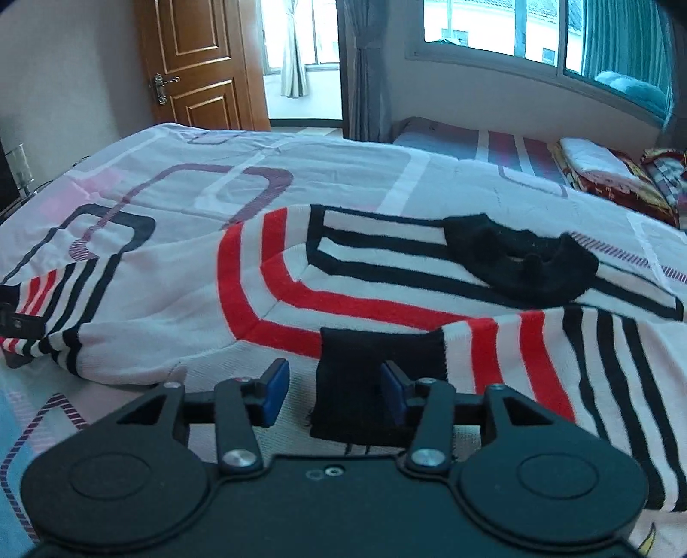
What's the additional depth of the spot at (584, 408) compared with the spot at (421, 389)?
=> The gap is 4.1 centimeters.
In terms of distance from the camera, does the spot at (330, 114) exceed the spot at (602, 309)? Yes or no?
=> yes
Find how much deeper the spot at (171, 350) is than the spot at (411, 399) in this image.
=> 8.7 centimeters.
What's the distance from my viewpoint to the spot at (371, 273)?
=> I'd estimate 24.2 centimeters.
Estimate how far the spot at (602, 309) lies from the spot at (411, 399) in the physical scene.
=> I get 19.8 centimeters.
In the actual world, the spot at (421, 389) is how far from the spot at (330, 114)?
=> Straight line: 356.6 centimeters.
what's the real distance the spot at (171, 350) to the spot at (584, 408)
=> 25.7 centimeters
